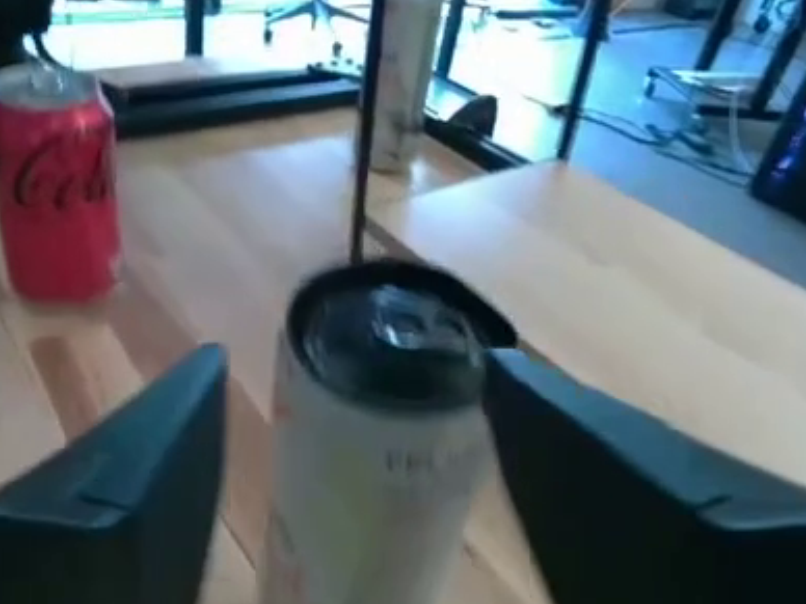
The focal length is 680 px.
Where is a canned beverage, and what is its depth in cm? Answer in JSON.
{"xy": [50, 133], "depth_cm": 32.8}
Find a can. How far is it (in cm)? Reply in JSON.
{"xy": [383, 434], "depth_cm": 13.5}
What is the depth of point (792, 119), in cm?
258.7
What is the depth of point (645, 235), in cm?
43.6
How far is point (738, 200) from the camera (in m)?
2.64
